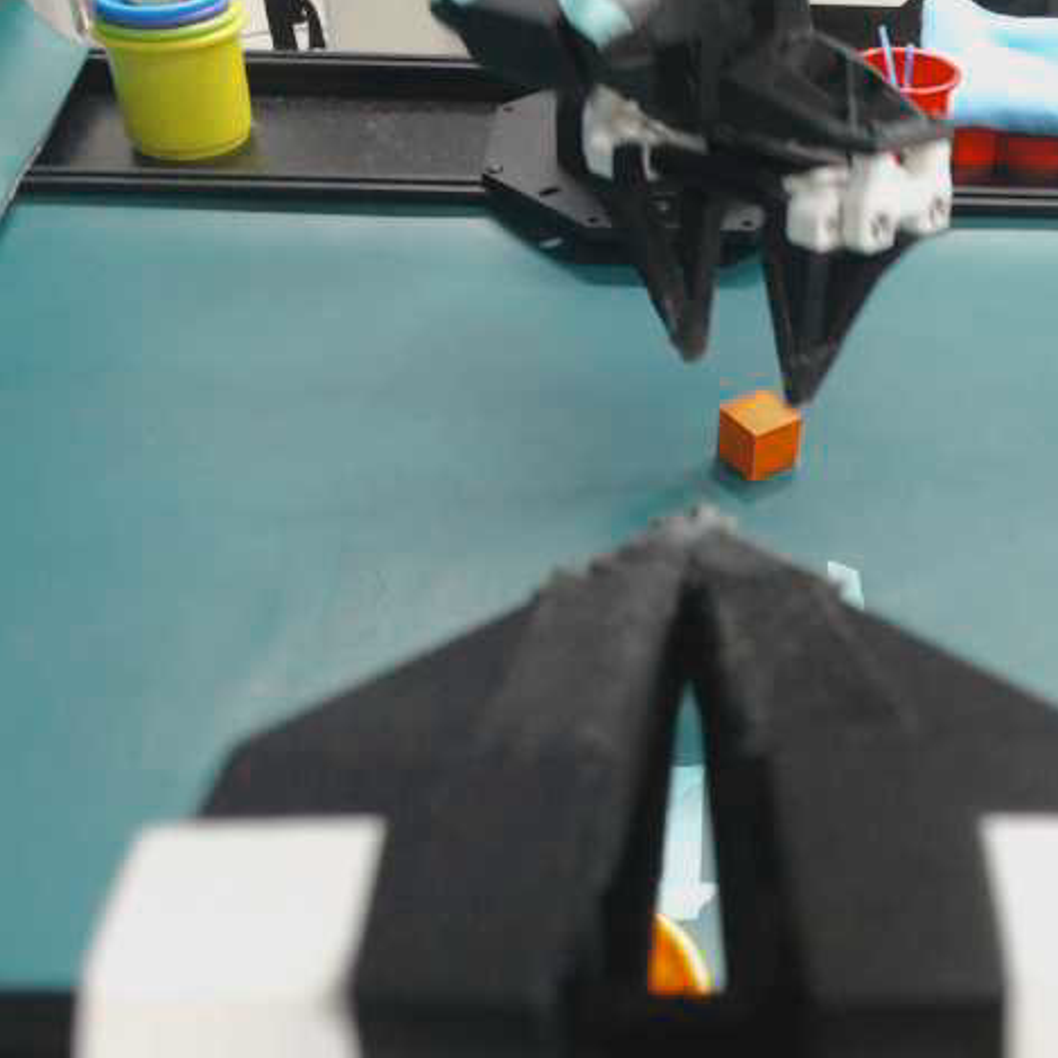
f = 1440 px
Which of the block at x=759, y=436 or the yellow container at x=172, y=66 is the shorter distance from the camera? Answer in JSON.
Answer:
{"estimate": "block"}
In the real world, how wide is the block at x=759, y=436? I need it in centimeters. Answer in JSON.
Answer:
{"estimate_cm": 3}
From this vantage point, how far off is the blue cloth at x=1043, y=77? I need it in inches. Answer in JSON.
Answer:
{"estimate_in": 30}
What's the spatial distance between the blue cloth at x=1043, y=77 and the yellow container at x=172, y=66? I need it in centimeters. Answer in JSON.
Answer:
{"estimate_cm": 45}
